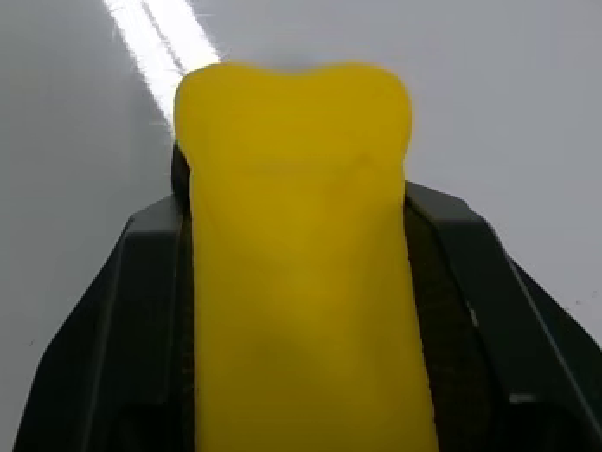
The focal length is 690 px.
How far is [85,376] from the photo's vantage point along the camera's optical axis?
0.205 feet

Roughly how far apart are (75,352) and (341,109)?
4.7 centimetres

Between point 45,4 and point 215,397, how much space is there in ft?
0.249

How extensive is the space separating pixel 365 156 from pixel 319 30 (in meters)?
0.040

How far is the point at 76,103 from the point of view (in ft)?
0.356

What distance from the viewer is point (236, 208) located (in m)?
0.082

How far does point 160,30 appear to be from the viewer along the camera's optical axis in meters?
0.114

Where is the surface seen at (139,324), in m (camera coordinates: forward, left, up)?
(0.065, 0.016, -0.009)

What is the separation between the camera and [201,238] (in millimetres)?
79

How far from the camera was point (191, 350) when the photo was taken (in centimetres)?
7.2

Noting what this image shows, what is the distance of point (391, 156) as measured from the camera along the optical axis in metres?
0.090

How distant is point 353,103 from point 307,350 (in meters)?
0.034

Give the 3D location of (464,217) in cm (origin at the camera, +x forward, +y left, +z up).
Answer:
(8.1, -1.9, 0.1)

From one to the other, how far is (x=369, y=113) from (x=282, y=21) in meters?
0.036

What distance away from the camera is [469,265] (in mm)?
74

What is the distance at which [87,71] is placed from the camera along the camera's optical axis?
0.361ft

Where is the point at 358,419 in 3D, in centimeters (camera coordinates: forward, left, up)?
(7.4, -0.6, -2.0)
